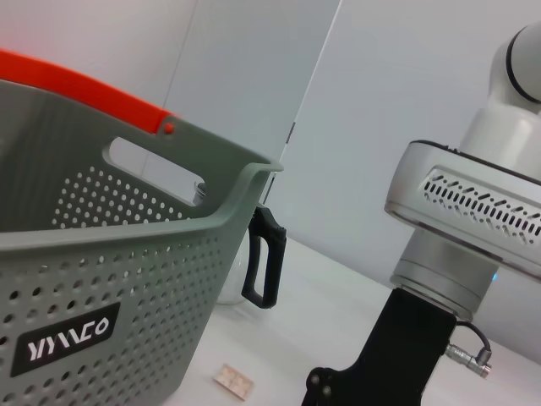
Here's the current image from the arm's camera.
Prompt: Viewing this photo on a small screen that starts at the top and scrolls down, which of the small pale block at (230,378) or the black handle comes into view last? Answer in JSON.
Response: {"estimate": "the small pale block"}

Prompt: If you pan a magnifier downward starting at the photo's top edge, which of the small pale block at (230,378) or the black handle does it pass over first? Answer in JSON.
Response: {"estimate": "the black handle"}

